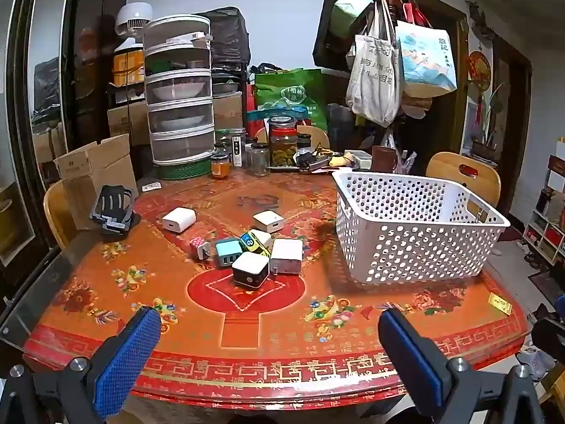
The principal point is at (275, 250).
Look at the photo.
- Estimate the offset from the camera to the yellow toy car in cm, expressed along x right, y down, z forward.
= (-2.8, 1.5, 43.0)
